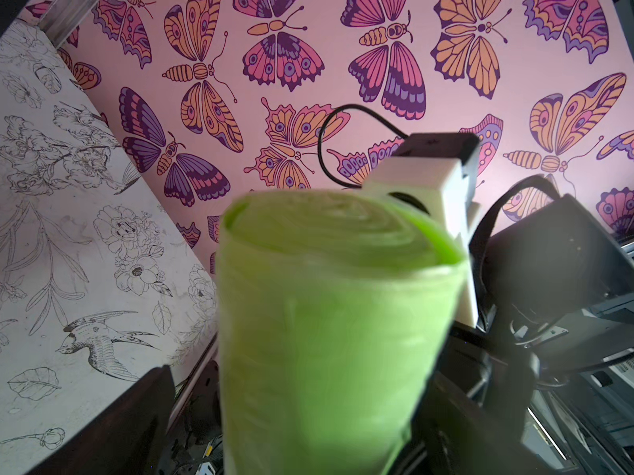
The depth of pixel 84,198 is 43.8 cm.
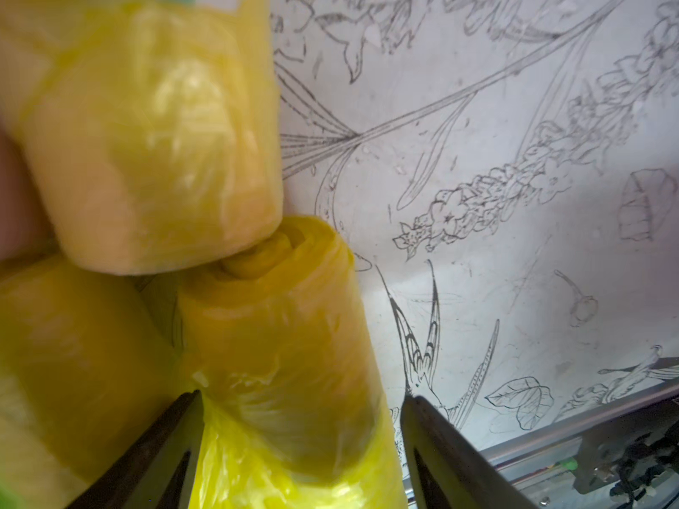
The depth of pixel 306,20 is 8.4 cm.
